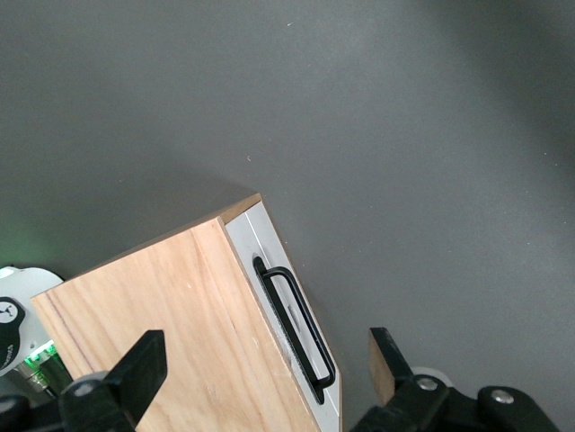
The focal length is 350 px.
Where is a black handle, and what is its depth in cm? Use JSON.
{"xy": [264, 274], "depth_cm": 41.1}
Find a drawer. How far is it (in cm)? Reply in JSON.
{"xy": [254, 238], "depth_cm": 45.0}
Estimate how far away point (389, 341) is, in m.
0.136
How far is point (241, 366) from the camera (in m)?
0.388
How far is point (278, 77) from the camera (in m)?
0.521
